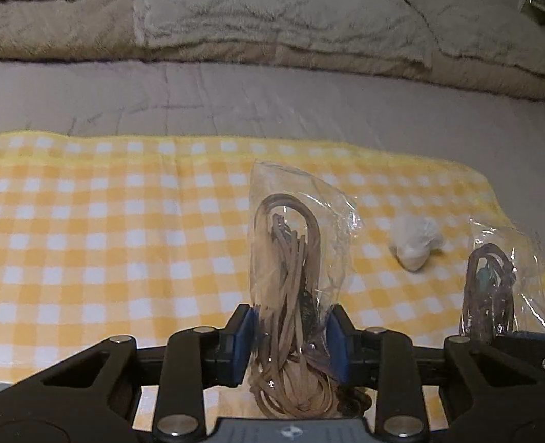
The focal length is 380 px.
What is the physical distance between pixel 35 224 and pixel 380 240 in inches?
14.09

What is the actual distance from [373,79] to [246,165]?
1.653ft

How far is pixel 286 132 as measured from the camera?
0.535 metres

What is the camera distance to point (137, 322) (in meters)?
0.280

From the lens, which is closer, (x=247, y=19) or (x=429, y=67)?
(x=247, y=19)

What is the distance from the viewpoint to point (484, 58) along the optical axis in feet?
2.939

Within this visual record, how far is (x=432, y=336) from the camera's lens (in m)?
0.321

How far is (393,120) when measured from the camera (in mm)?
652

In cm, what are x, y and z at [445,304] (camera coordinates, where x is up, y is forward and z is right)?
(-8.5, 35.5, 17.6)

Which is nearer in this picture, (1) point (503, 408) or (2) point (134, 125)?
(1) point (503, 408)

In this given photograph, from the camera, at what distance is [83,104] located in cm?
48.8

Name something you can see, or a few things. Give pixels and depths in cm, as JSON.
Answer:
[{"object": "matt checked cloth", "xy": [61, 239], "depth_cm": 31.7}]

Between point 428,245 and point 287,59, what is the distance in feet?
1.733

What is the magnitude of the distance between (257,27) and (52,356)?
66.7 cm

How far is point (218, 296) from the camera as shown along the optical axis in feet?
1.033

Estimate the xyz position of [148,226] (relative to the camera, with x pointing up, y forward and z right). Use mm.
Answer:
(-5, 353, -119)

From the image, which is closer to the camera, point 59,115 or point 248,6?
point 59,115

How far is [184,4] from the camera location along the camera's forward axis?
61.9cm
